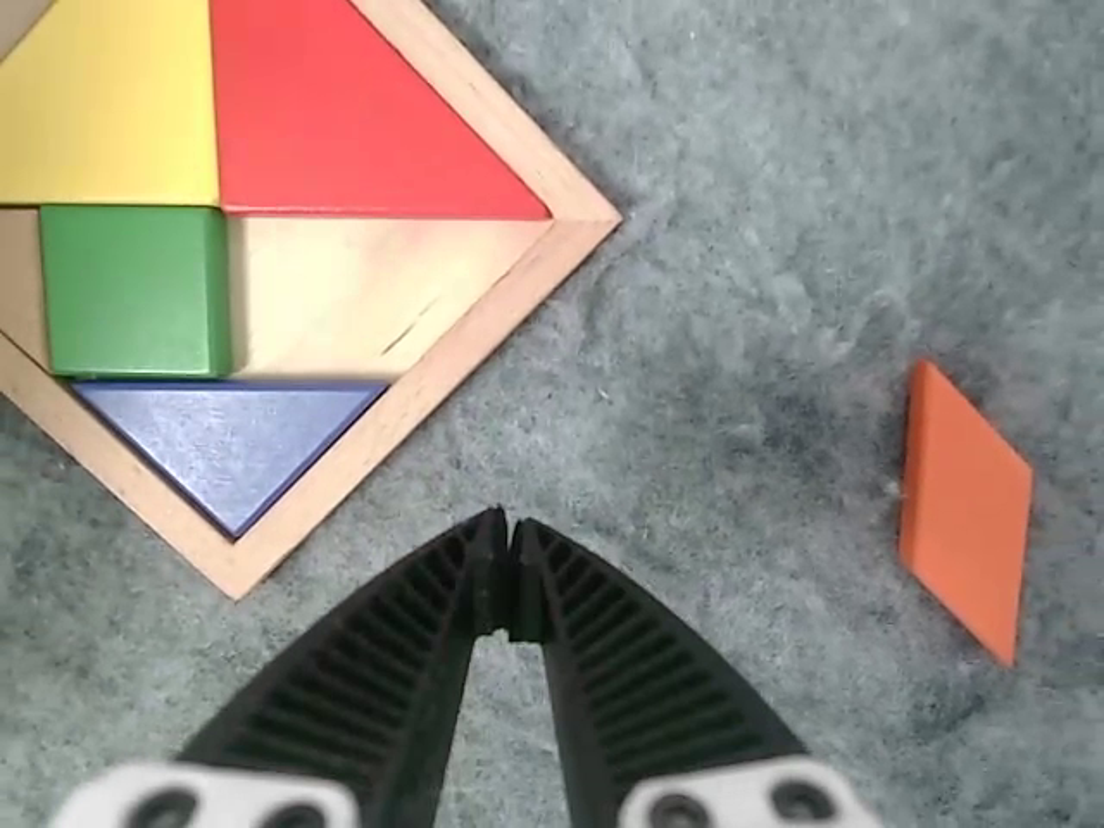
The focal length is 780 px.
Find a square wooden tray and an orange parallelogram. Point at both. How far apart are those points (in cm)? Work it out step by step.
Square wooden tray: pixel (433, 370), depth ≈ 16.9 cm
Orange parallelogram: pixel (966, 508), depth ≈ 17.5 cm
Offset in the image plane ≈ 12.2 cm
Depth offset = 17.5 − 16.9 = 0.6 cm
Total distance = √(offset in the image plane² + depth offset²) = √(12.2² + 0.6²) = 12.2 cm
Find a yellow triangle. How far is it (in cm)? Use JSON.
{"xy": [121, 104], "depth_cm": 15.9}
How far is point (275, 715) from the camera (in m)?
0.084
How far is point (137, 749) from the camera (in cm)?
18.8
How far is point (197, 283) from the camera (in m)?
0.163
